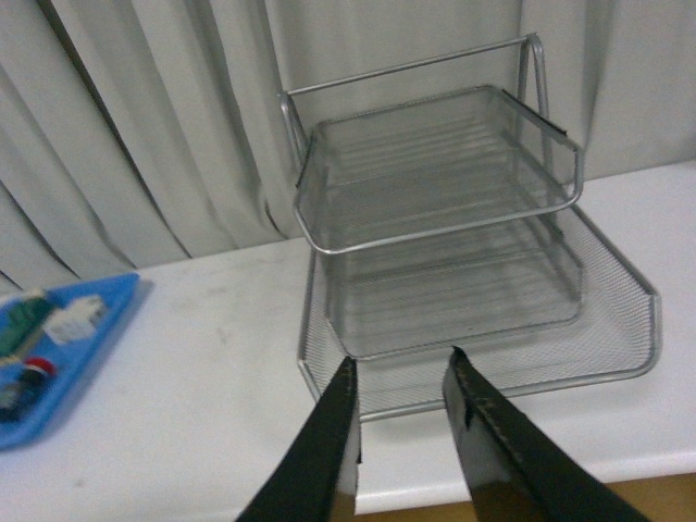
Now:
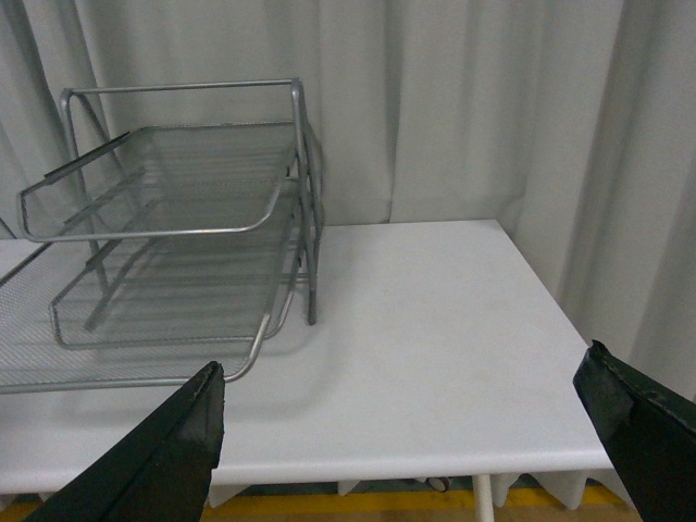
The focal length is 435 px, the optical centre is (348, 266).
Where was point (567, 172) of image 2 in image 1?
hidden
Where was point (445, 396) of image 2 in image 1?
hidden
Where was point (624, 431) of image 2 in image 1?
on the gripper
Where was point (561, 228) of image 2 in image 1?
hidden
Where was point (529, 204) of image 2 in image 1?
hidden
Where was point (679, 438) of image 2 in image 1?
on the gripper
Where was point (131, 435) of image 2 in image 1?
on the gripper
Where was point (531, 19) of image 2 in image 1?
out of view
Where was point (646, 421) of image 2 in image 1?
on the gripper
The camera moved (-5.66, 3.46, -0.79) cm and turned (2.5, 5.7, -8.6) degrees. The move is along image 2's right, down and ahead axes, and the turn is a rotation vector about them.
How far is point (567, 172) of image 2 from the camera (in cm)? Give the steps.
Same point in image 1: hidden, so can't triangulate
Estimated depth ≈ 63.7 cm
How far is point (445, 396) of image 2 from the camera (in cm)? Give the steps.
Same point in image 1: hidden, so can't triangulate
Estimated depth ≈ 43.4 cm
